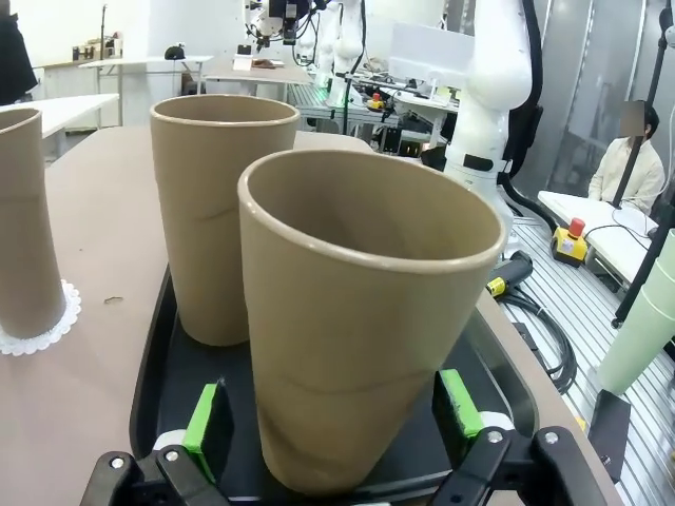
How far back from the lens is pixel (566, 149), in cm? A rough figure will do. 264cm.
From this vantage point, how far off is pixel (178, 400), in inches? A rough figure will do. 8in.
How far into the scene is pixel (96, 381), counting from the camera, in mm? 209mm.
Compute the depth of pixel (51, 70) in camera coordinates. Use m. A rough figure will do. 2.85m.
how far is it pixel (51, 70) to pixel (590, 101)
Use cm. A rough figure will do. 499cm.
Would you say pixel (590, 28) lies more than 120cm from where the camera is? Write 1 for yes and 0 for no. 1
